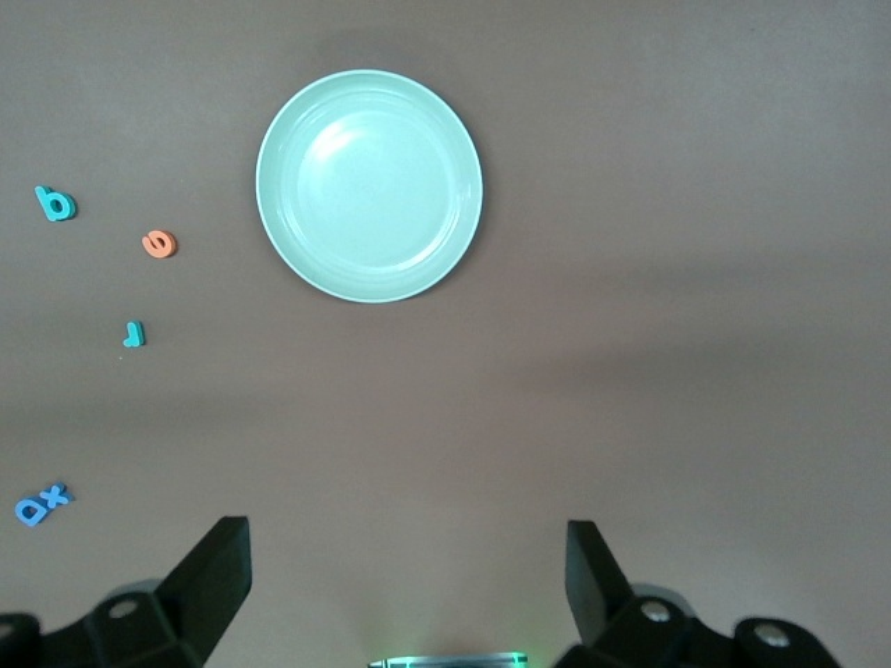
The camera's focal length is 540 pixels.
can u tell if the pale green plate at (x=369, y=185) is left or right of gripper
left
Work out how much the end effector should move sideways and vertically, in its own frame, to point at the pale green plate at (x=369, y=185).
2.3 in to the left, then 6.2 in up
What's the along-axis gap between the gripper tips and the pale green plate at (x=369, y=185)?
~13.7 in
